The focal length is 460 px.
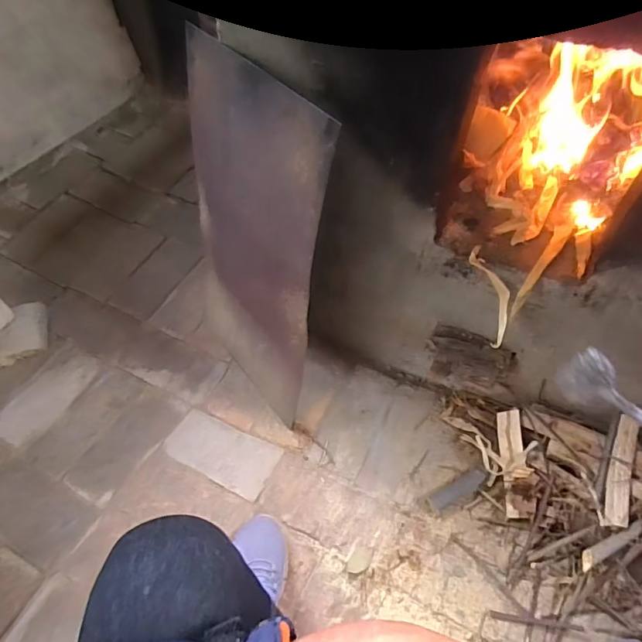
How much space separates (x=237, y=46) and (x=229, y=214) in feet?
0.784

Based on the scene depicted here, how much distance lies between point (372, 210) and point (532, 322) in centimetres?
29.5

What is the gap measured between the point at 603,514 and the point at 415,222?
50.2 centimetres

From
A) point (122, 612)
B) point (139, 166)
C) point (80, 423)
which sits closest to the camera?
point (122, 612)

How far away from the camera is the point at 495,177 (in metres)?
0.711

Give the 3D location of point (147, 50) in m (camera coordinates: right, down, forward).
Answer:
(-0.537, -0.835, 1.437)

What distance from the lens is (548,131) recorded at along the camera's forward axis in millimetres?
721

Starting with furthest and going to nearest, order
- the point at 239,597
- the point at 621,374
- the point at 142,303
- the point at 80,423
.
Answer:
the point at 142,303, the point at 80,423, the point at 621,374, the point at 239,597

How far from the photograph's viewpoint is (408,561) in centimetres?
74.2

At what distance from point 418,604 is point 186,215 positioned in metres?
1.027

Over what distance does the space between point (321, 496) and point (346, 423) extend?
14.4 cm

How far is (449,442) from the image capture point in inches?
33.75

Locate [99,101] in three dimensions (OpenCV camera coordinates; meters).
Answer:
(-0.673, -0.666, 1.413)

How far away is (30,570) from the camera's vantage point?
29.38 inches

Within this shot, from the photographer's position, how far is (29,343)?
998mm

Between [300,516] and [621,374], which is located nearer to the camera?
[621,374]

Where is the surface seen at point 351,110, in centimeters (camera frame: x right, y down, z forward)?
(3.9, -26.6, 58.9)

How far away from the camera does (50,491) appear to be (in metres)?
0.831

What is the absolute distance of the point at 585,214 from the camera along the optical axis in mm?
677

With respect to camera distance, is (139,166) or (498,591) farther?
(139,166)

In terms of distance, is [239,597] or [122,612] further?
[239,597]

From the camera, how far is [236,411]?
931 millimetres

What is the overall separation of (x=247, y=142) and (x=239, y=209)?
0.359 feet
